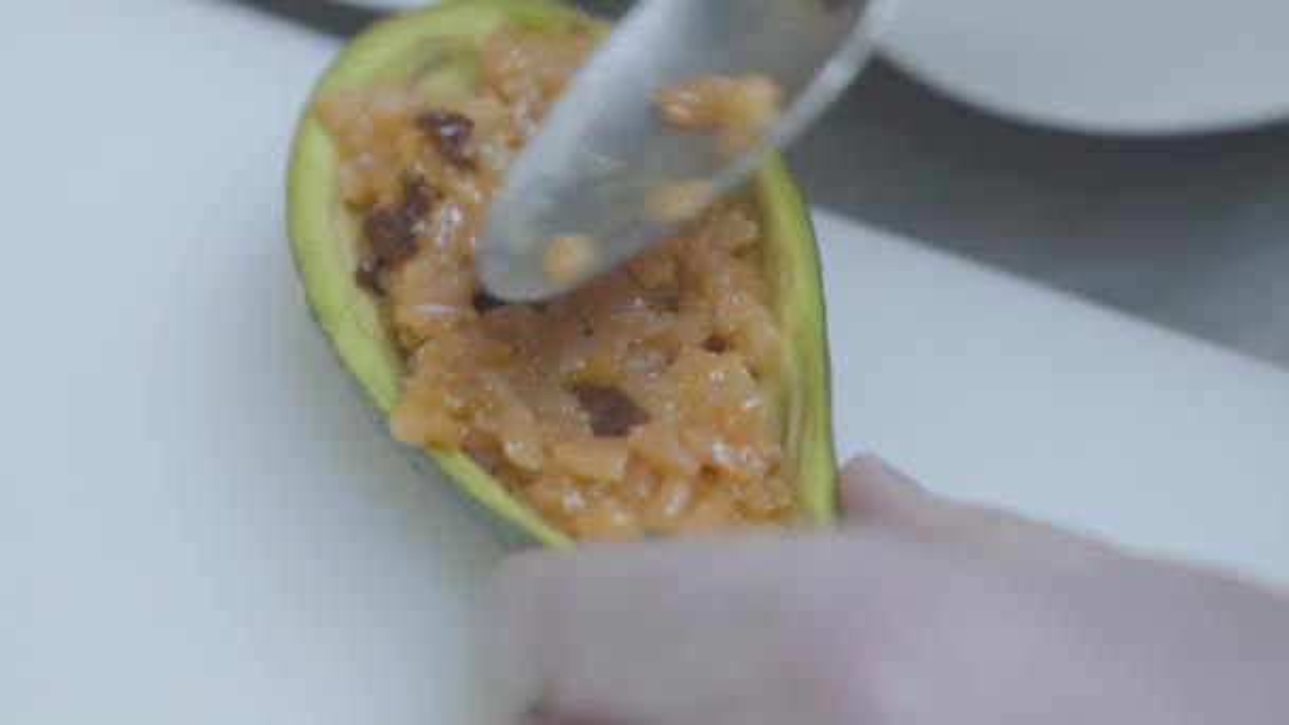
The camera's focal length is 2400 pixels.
How broad is the dark brown chunk in filling located at (399, 223)? Answer: 0.3 inches.
What distance separates the dark brown chunk in filling located at (399, 223) from the camera? Answer: 12.8 inches.
What's the biggest dimension of the dark brown chunk in filling located at (399, 223)? Answer: 0.5 inches.
